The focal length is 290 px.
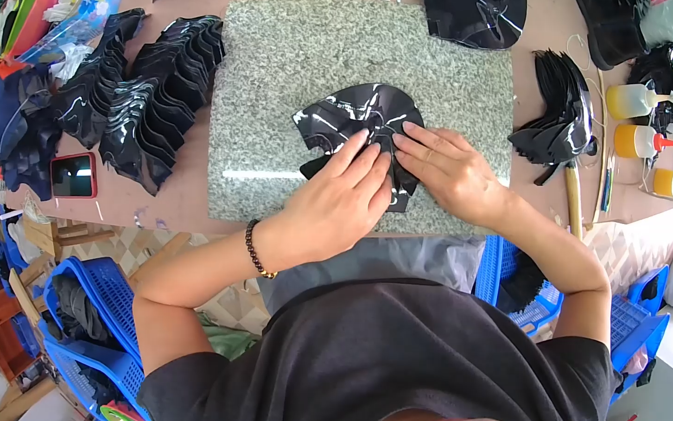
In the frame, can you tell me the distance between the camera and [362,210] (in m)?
0.272

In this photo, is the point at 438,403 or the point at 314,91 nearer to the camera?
the point at 438,403

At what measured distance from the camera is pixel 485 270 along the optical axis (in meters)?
0.758

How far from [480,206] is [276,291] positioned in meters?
0.327

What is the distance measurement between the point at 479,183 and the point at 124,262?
142.3 centimetres

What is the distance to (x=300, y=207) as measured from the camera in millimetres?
265

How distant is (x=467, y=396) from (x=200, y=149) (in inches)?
16.26

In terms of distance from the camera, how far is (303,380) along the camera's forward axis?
201 mm

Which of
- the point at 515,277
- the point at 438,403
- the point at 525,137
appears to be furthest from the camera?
the point at 515,277

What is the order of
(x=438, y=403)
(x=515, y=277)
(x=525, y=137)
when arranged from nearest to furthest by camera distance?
(x=438, y=403), (x=525, y=137), (x=515, y=277)

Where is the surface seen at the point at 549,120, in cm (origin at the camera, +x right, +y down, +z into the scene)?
(29.6, -11.8, 29.8)

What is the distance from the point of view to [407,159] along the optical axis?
12.33 inches

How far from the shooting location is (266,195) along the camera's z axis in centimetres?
34.1

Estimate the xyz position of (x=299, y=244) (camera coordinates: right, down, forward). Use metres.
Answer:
(-0.034, 0.032, 0.263)

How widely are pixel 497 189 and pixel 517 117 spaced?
0.145 metres

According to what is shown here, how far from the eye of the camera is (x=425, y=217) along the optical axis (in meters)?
0.345

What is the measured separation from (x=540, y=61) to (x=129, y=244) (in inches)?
59.73

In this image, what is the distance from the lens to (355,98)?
28.8cm

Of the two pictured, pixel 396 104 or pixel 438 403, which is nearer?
pixel 438 403

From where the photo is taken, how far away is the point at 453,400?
17.1cm

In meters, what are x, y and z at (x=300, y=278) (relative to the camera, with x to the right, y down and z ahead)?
(-0.051, 0.097, 0.396)

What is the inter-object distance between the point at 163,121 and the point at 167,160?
49 millimetres
